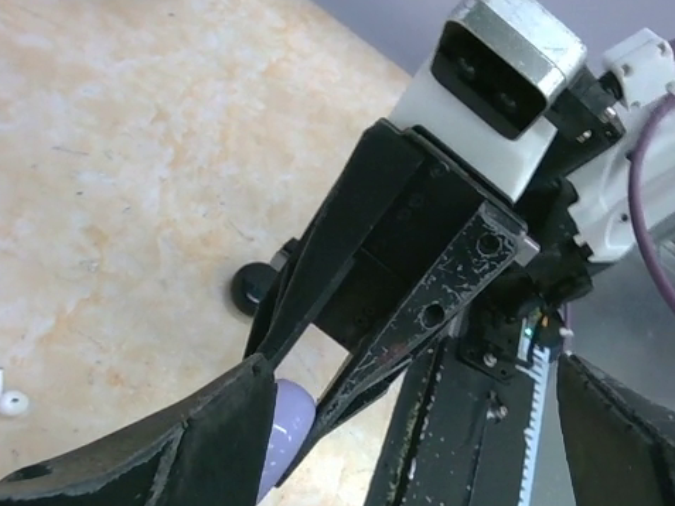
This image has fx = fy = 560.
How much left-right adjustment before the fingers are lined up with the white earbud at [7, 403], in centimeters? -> Left: 24.8 centimeters.
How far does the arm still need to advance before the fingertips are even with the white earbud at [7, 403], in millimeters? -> Around 81 millimeters.
